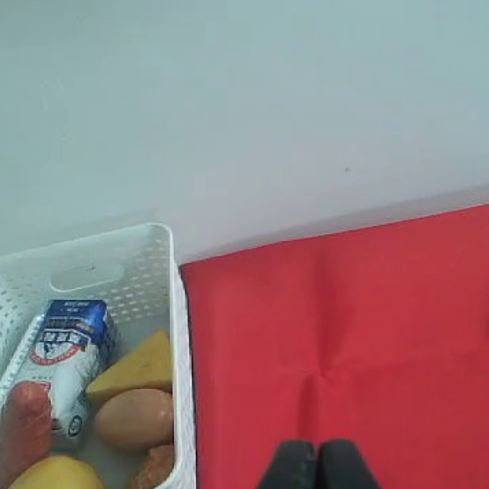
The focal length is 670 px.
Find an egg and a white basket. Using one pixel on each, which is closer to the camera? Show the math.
Egg: at (137, 421), depth ≈ 43.4 cm
White basket: at (125, 267), depth ≈ 49.9 cm
Comparison: 43.4 < 49.9
Closer: egg
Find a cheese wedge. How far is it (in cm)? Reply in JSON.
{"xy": [145, 369], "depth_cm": 46.0}
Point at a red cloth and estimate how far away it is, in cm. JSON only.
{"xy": [454, 341], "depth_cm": 46.9}
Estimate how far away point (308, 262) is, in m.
0.512
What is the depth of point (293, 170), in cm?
49.6
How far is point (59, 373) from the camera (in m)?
0.452
